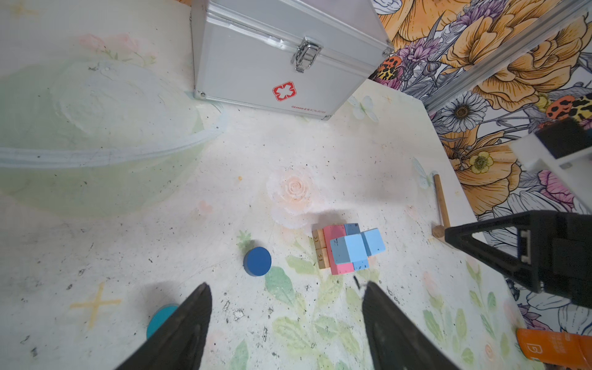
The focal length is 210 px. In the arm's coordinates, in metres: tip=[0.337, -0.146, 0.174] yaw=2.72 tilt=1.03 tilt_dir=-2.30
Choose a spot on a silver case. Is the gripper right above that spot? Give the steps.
Silver case: pixel (249, 35)
Going straight down, the gripper lands at: (217, 299)
Gap right in the picture ≈ -0.022 m, ignoring height (the point only appears right of the landing spot because of the viewpoint)
Gap up in the picture ≈ 0.245 m
Picture right, in the arm's axes = (cos(yaw), sin(yaw)) = (cos(2.72), sin(2.72)) = (-0.912, 0.409)
Picture up, in the arm's axes = (-sin(yaw), cos(yaw)) = (-0.409, -0.912)
Move = gap right × picture right + gap up × picture up = -0.022 × (-0.912, 0.409) + 0.245 × (-0.409, -0.912) = (-0.080, -0.232) m
New position = tip + move = (0.337, -0.146) + (-0.080, -0.232) = (0.257, -0.378) m
Length of the move = √((-0.080)² + (-0.232)²) = 0.245 m
Lined up (within 0.02 m)? 0.245 ≥ 0.02, so no
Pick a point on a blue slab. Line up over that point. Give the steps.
Blue slab: pixel (375, 247)
Going straight down, the gripper lands at: (217, 299)
Gap right in the picture ≈ 0.181 m
Gap up in the picture ≈ 0.054 m
Picture right, in the arm's axes = (cos(yaw), sin(yaw)) = (cos(2.72), sin(2.72)) = (-0.912, 0.409)
Picture up, in the arm's axes = (-sin(yaw), cos(yaw)) = (-0.409, -0.912)
Move = gap right × picture right + gap up × picture up = 0.181 × (-0.912, 0.409) + 0.054 × (-0.409, -0.912) = (-0.187, 0.025) m
New position = tip + move = (0.337, -0.146) + (-0.187, 0.025) = (0.150, -0.121) m
Length of the move = √((-0.187)² + 0.025²) = 0.189 m
Lined up before the move (within 0.02 m)? 0.189 ≥ 0.02, so no
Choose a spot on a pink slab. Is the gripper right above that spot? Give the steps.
Pink slab: pixel (334, 232)
Going straight down, the gripper lands at: (217, 299)
Gap right in the picture ≈ 0.140 m
Gap up in the picture ≈ 0.075 m
Picture right, in the arm's axes = (cos(yaw), sin(yaw)) = (cos(2.72), sin(2.72)) = (-0.912, 0.409)
Picture up, in the arm's axes = (-sin(yaw), cos(yaw)) = (-0.409, -0.912)
Move = gap right × picture right + gap up × picture up = 0.140 × (-0.912, 0.409) + 0.075 × (-0.409, -0.912) = (-0.158, -0.011) m
New position = tip + move = (0.337, -0.146) + (-0.158, -0.011) = (0.179, -0.157) m
Length of the move = √((-0.158)² + (-0.011)²) = 0.158 m
Lined up (within 0.02 m)? 0.158 ≥ 0.02, so no
